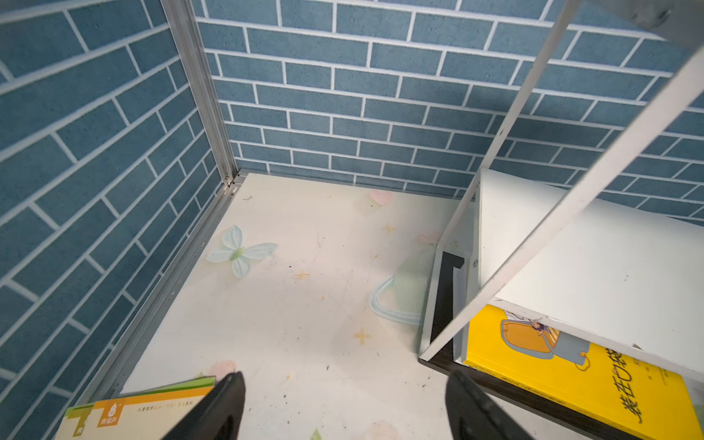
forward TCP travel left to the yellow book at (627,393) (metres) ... 0.092
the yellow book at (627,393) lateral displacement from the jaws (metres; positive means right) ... +0.287
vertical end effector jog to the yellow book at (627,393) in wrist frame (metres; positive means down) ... +0.157
